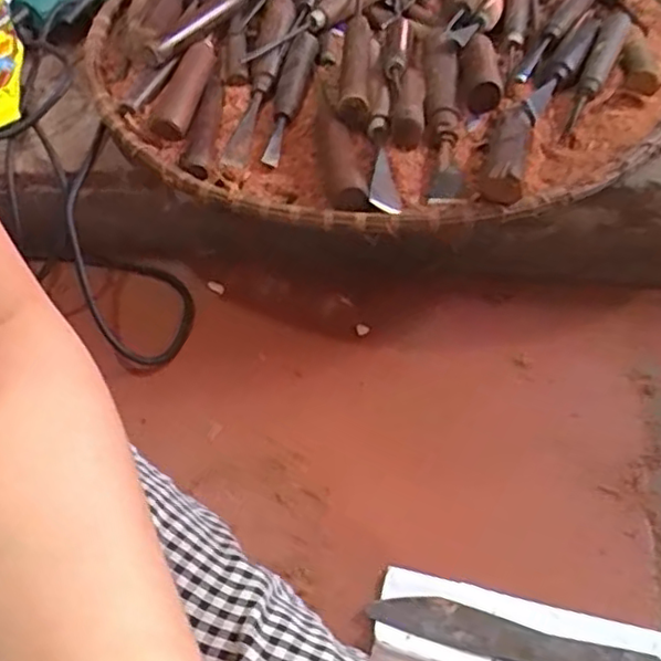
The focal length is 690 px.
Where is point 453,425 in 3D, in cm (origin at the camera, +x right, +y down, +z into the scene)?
(9.1, 7.1, 51.7)

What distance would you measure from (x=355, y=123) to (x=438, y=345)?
183 millimetres

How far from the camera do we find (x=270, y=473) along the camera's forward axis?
19.52 inches

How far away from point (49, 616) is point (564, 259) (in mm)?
483

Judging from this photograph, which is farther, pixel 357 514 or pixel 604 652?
pixel 357 514

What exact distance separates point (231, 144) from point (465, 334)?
24.0 centimetres

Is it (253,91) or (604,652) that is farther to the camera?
(253,91)

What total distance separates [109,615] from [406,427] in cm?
32.3

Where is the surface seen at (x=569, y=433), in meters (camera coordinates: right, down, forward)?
(0.172, 0.075, 0.511)

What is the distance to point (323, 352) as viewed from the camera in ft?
1.844

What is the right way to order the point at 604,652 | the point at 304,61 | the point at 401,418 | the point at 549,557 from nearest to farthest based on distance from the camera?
the point at 604,652, the point at 549,557, the point at 401,418, the point at 304,61

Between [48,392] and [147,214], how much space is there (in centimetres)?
35.3

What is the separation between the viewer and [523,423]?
517mm

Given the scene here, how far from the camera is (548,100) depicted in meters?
0.575

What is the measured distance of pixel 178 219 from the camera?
57.5cm

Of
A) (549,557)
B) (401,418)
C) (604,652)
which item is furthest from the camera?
(401,418)

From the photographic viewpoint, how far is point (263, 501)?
0.478 metres

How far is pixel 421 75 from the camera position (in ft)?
1.906

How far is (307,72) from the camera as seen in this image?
589 mm

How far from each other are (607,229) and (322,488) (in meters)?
0.298

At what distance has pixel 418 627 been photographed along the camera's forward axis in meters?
0.421

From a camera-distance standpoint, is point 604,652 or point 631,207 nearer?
point 604,652

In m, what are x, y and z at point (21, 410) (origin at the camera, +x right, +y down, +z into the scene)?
(-0.114, 0.030, 0.247)
